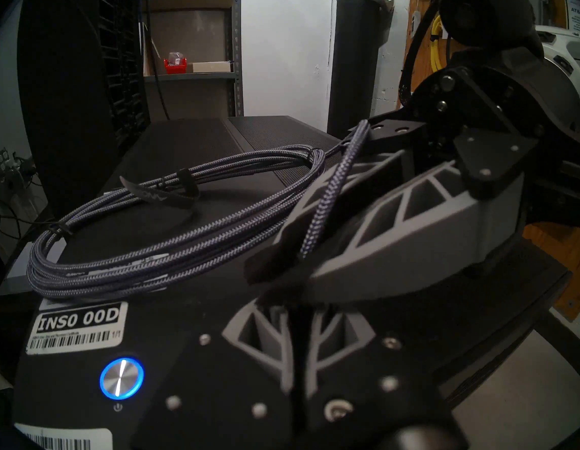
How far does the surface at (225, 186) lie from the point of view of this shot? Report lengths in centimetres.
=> I'd say 23.1 centimetres.
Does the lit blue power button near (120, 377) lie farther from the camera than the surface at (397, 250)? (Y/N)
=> Y.
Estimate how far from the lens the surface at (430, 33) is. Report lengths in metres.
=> Approximately 0.978 metres.
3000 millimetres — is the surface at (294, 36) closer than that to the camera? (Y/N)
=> Y.
